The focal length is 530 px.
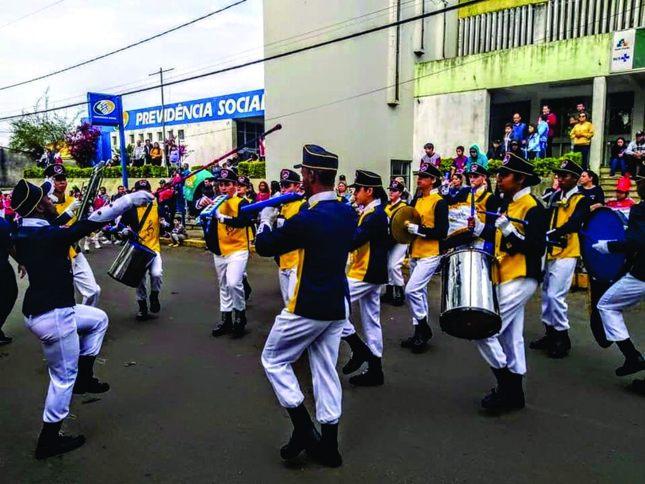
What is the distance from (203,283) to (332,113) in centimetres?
969

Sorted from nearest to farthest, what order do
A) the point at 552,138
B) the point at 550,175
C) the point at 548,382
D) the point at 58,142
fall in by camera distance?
the point at 548,382 < the point at 550,175 < the point at 552,138 < the point at 58,142

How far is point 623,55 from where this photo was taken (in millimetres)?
14492

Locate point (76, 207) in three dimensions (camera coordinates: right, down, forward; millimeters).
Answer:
(-2198, -307, 4746)

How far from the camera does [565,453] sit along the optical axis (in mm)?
3623

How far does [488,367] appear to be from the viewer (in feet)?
17.1

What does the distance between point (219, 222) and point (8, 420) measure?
3.11m

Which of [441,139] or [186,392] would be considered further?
[441,139]

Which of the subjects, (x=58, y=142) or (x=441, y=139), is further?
(x=58, y=142)

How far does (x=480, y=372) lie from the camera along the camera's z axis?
5125mm

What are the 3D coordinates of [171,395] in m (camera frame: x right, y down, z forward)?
(-1.34, 1.35, 4.69)

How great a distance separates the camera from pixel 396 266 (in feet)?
26.1

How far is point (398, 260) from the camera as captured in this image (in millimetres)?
8008

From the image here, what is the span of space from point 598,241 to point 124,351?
5114 millimetres

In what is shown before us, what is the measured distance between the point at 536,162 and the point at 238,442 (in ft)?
41.9

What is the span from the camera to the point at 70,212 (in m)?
4.32

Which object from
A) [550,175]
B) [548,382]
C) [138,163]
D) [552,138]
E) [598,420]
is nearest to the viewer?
[598,420]

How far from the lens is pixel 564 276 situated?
225 inches

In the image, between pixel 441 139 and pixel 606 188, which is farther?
pixel 441 139

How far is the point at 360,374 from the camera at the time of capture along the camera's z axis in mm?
5102

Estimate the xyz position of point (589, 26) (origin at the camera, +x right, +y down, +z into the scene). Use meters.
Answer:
(7.92, -6.39, 15.73)

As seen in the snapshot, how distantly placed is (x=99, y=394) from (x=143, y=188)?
3.20m

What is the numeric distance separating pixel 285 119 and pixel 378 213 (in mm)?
13999
